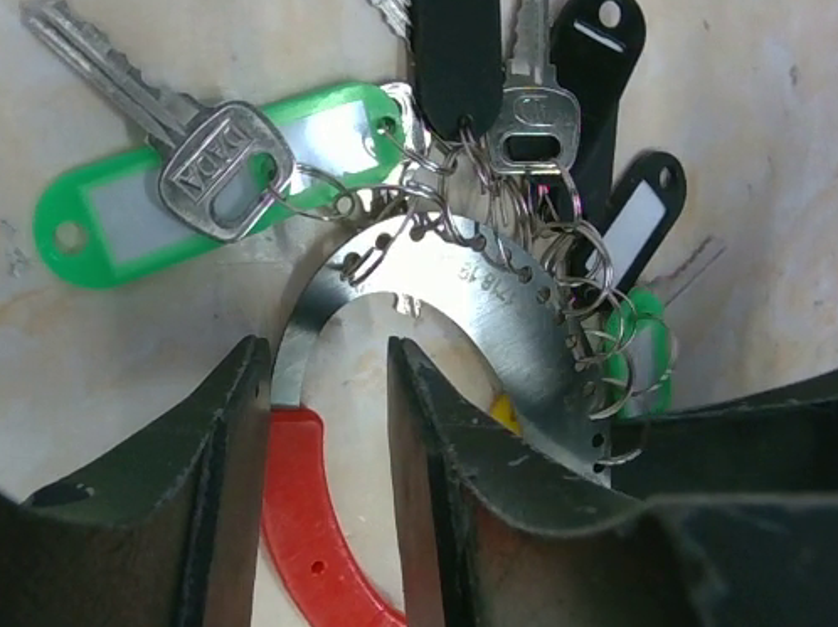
Q: How much do the fingers need to go left or right to get in line with the keys at pixel (216, 168)?
A: left by 2 cm B: right by 2 cm
A: A
Q: How far is the keys at pixel (216, 168) from me, looking through this camera?
A: 2 cm B: 4 cm C: 8 cm D: 14 cm
A: D
